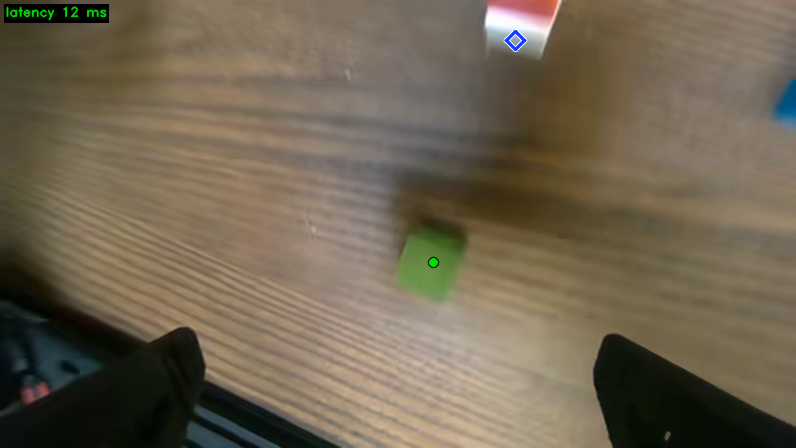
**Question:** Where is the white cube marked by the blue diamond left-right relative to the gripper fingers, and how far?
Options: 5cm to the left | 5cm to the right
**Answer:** 5cm to the right

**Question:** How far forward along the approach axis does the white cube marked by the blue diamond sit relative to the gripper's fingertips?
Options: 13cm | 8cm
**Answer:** 13cm

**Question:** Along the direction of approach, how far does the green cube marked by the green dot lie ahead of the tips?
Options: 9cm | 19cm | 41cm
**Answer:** 9cm

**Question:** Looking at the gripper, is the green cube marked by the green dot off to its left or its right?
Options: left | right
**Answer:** right

